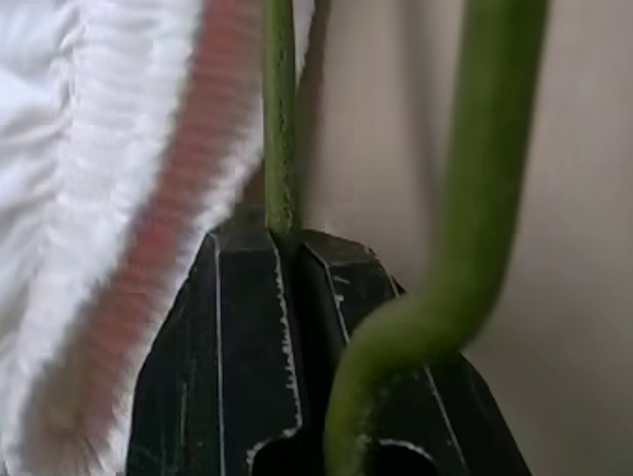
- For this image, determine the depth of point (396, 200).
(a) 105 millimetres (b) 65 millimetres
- a
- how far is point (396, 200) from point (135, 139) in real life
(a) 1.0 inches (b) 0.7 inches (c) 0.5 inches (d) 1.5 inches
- d
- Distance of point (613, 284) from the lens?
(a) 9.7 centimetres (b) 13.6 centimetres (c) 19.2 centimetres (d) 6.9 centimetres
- a
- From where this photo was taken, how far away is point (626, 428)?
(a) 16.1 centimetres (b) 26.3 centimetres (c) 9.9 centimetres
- c
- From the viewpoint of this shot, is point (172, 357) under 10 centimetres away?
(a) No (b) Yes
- b
